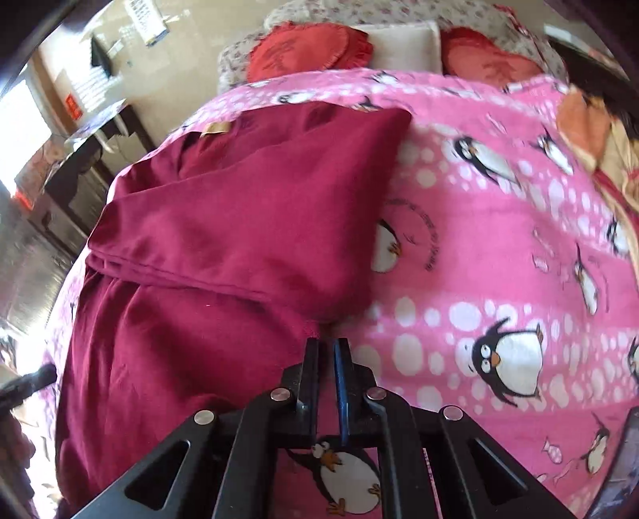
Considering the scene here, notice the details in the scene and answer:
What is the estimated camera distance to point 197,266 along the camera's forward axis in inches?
6.52

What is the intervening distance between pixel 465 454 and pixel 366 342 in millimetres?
86

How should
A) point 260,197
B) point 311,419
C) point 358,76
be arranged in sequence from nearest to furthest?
point 311,419 < point 260,197 < point 358,76

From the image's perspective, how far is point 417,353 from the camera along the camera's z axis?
0.120 meters

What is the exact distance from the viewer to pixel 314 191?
135mm

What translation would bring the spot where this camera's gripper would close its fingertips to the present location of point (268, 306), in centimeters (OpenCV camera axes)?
(-3.2, -2.3, 1.3)

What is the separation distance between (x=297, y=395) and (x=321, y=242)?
0.075m

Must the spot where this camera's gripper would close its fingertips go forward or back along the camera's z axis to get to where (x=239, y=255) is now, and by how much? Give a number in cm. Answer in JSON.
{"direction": "forward", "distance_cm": 2.5}

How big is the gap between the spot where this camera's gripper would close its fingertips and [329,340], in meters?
0.008

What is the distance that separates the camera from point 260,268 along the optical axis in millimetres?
138

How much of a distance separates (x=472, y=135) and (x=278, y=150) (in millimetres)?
165

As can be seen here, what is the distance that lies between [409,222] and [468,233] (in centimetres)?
3.9

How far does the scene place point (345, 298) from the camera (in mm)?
117

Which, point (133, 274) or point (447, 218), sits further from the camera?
point (133, 274)

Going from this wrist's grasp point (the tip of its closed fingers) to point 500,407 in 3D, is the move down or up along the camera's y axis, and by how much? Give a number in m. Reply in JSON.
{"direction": "down", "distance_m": 0.030}

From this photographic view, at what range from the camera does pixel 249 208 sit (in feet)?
0.564

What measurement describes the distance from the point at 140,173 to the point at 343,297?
0.358m

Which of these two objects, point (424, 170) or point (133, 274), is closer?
point (424, 170)

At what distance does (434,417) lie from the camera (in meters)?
0.068

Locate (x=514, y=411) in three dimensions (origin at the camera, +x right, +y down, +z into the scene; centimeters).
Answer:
(10.6, 7.0, 9.0)

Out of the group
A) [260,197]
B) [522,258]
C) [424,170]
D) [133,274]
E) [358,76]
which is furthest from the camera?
[358,76]

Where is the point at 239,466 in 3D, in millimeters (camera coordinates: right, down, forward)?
(-20, 45, 46)

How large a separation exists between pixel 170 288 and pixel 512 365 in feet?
0.824

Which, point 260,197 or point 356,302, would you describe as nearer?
point 356,302

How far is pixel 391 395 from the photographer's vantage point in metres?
0.075

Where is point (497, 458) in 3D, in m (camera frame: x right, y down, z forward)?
(0.049, 0.049, 0.042)

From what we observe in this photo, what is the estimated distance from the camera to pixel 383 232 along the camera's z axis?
6.04 inches
